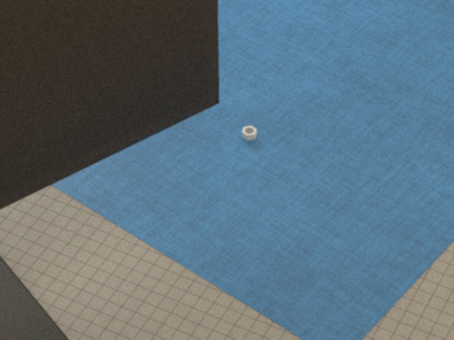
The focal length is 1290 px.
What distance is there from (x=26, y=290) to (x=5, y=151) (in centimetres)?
13.2

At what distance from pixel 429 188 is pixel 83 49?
297 millimetres

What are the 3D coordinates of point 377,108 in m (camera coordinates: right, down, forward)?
(0.111, -0.045, 0.950)

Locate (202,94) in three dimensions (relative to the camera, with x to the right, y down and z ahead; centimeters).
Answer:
(-1.5, -4.6, 78.8)

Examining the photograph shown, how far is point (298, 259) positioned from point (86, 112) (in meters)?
0.19

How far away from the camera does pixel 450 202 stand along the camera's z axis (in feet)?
2.89

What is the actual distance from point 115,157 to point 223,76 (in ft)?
0.38

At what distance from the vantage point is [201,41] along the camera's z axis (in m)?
0.76

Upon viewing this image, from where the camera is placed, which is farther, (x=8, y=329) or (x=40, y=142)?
(x=8, y=329)

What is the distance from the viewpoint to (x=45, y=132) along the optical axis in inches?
28.48

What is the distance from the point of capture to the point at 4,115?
2.286 ft

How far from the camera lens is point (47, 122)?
720mm

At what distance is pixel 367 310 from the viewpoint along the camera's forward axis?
2.662 ft

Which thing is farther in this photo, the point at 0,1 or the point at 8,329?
the point at 8,329

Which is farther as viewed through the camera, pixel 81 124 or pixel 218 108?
pixel 218 108

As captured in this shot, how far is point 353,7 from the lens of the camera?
103.9 cm

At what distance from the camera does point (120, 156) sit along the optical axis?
914 millimetres
